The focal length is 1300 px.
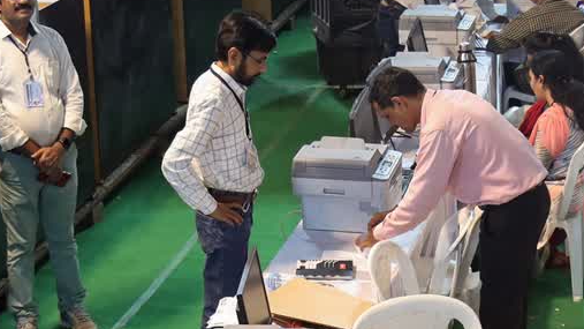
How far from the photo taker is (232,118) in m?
4.94

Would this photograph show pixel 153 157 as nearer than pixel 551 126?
No

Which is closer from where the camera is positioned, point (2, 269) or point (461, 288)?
point (461, 288)

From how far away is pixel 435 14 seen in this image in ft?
22.9

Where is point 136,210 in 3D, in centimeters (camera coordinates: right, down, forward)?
(-90, 27, 752)

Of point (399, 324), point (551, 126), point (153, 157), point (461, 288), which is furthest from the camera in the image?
point (153, 157)

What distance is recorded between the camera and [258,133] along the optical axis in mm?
8734

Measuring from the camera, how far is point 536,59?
6.22m

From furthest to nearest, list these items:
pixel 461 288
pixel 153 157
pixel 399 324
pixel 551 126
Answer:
1. pixel 153 157
2. pixel 551 126
3. pixel 461 288
4. pixel 399 324

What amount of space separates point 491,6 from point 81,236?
2.82 metres

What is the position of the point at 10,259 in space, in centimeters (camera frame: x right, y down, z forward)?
(-127, 43, 580)

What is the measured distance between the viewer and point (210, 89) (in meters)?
4.88

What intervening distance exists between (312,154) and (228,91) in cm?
47

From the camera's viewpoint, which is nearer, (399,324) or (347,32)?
(399,324)

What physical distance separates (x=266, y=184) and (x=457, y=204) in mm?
2274

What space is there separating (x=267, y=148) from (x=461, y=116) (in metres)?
3.75

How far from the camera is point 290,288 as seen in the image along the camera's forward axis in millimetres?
4595

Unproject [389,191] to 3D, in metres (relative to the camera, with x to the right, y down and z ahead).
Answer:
(0.38, 0.10, 5.12)

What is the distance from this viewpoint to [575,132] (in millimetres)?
6267

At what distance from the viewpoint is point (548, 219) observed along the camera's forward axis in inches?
242

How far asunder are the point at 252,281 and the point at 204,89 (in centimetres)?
111

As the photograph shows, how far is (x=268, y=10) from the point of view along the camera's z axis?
35.7ft

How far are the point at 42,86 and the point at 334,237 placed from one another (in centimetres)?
146
